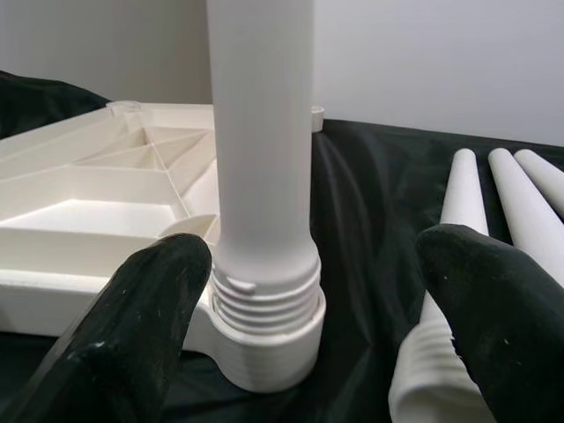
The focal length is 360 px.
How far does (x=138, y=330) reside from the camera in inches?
2.45

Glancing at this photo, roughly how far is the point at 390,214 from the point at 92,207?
0.898 feet

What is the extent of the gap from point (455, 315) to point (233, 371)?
0.333ft

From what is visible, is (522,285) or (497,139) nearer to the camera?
(522,285)

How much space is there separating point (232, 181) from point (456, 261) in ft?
0.268

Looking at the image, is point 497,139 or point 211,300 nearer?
point 211,300

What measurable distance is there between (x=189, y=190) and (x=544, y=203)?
1.001ft

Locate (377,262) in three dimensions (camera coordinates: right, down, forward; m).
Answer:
(0.068, 0.040, 0.255)

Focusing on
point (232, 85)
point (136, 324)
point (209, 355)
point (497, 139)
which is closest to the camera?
point (136, 324)

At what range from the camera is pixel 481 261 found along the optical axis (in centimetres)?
7.3

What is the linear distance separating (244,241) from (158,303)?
0.238 ft

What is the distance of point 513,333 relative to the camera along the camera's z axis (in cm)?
6.6

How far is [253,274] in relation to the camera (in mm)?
141

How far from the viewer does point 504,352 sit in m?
0.068

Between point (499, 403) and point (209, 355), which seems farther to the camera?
point (209, 355)

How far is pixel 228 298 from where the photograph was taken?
0.144m

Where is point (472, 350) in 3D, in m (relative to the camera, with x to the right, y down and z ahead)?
(0.041, 0.031, 0.078)

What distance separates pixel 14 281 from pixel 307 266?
147 mm

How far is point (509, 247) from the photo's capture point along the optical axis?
0.075 m

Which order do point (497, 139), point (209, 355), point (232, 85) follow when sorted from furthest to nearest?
1. point (497, 139)
2. point (209, 355)
3. point (232, 85)

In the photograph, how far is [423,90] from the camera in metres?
0.582

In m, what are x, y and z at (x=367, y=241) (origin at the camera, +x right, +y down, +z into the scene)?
(0.067, 0.028, 0.283)

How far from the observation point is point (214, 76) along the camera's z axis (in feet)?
0.410
